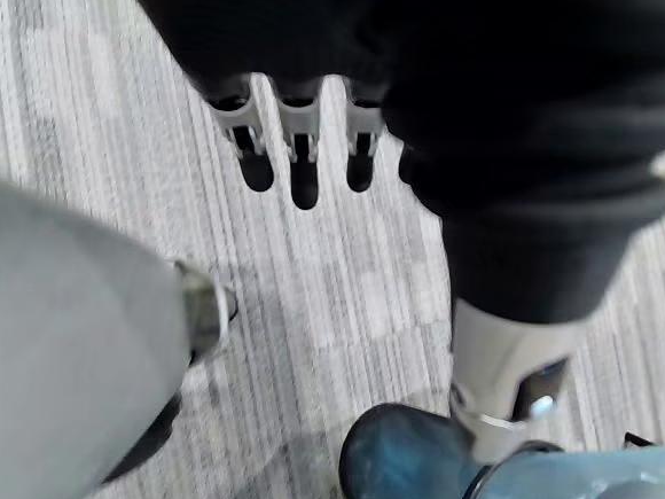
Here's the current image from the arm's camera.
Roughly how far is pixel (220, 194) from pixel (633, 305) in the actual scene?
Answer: roughly 104.7 centimeters
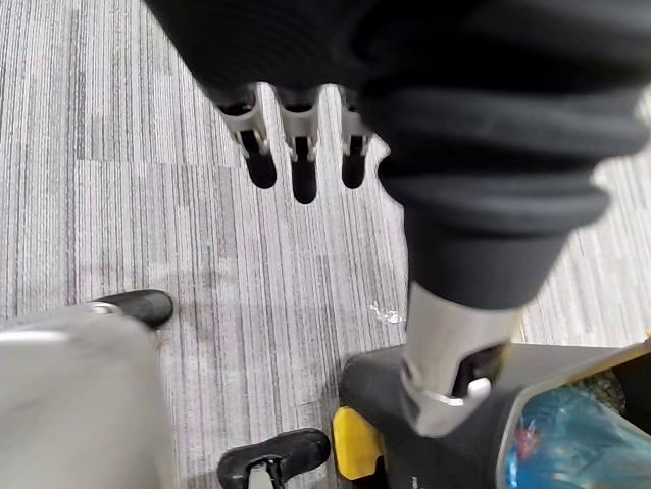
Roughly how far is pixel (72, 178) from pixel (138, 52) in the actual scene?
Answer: roughly 27.2 centimeters
